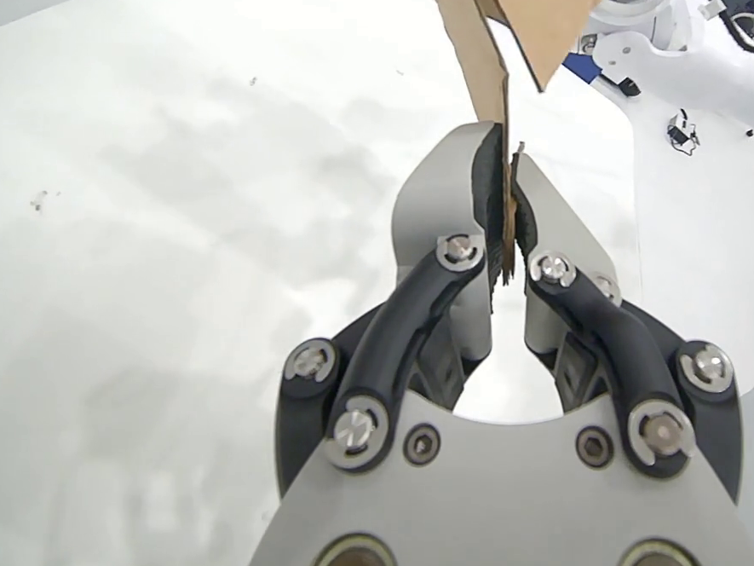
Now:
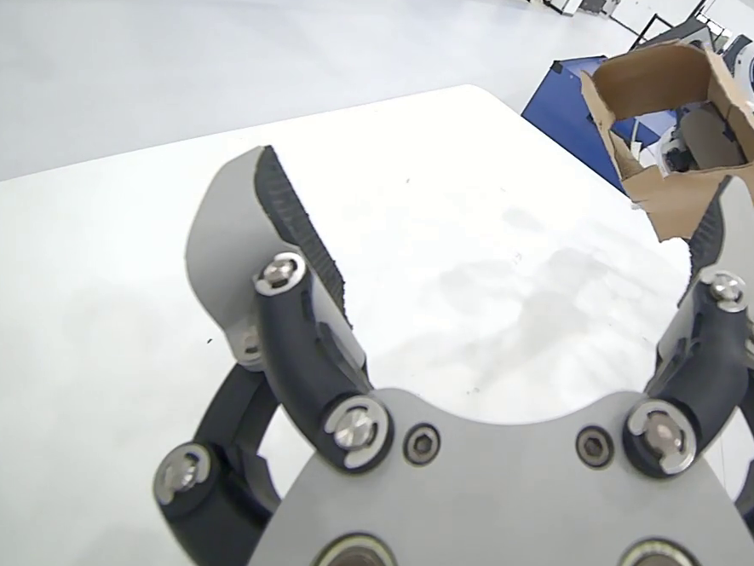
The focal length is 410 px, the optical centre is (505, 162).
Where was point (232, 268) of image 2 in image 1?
moved
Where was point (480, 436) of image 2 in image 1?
on the gripper
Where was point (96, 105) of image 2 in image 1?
out of view
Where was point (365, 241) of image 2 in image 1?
[187, 189]
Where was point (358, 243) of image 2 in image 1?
[174, 195]
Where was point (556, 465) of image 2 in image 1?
on the gripper
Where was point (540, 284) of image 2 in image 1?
hidden
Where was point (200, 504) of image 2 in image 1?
on the gripper
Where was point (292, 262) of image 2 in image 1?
moved
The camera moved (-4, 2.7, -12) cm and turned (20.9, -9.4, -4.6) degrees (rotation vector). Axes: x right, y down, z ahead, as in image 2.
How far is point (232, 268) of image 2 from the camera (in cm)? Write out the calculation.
Same point in image 1: it moved, so can't triangulate
Depth by eye: about 8.2 cm
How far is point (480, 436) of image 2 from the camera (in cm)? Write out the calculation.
Same point in image 1: it moves with the camera, so can't triangulate
Depth by eye: about 6.1 cm
